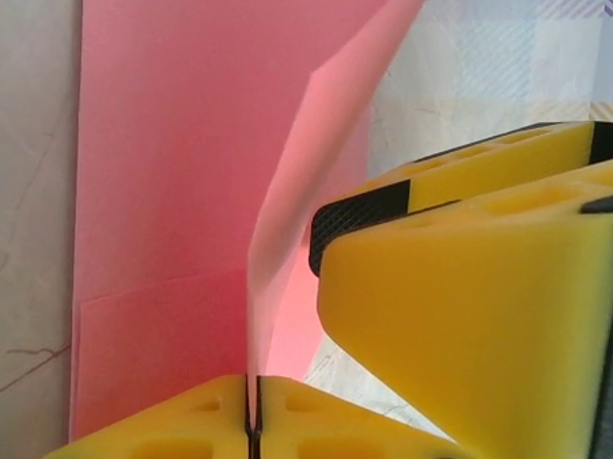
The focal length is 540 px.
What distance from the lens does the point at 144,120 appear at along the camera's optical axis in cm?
8.1

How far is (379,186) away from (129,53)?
5.8 cm

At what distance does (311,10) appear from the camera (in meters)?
0.11

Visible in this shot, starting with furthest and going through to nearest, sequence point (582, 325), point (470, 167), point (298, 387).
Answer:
point (470, 167)
point (298, 387)
point (582, 325)

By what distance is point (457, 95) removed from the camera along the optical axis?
0.681ft

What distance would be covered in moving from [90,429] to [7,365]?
20 millimetres

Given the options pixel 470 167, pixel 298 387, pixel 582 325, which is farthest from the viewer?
pixel 470 167

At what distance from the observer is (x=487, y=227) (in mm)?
64

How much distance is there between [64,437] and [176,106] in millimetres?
56

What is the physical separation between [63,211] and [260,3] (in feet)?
0.18

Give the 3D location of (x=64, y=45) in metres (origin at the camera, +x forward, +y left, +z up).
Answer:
(0.068, 0.033, 0.025)

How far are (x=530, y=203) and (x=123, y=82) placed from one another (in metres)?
0.06

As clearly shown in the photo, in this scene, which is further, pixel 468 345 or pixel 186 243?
pixel 186 243

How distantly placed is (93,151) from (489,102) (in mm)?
211

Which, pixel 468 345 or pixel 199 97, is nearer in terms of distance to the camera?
pixel 468 345

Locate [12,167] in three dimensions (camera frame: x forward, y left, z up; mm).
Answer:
(66, 38, 8)

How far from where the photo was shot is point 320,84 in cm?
11.6

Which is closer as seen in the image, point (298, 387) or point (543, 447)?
point (543, 447)

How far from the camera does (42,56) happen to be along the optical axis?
0.07m

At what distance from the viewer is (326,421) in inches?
2.91

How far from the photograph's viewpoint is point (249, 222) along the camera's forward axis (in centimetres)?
10.7

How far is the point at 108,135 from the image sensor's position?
77mm

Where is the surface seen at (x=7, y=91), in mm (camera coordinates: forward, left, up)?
(63, 38, 17)
